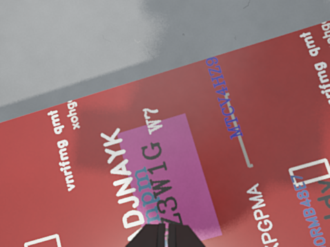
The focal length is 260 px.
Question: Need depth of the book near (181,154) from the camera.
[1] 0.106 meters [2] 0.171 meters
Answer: 1

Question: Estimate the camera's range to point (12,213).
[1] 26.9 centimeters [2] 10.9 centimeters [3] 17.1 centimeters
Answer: 2

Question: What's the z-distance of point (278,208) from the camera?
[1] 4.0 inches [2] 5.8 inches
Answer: 1

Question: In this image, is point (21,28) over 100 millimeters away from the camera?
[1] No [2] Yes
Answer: 2

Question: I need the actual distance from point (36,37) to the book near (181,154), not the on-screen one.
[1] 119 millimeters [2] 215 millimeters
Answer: 1

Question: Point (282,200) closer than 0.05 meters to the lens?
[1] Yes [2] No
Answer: 2

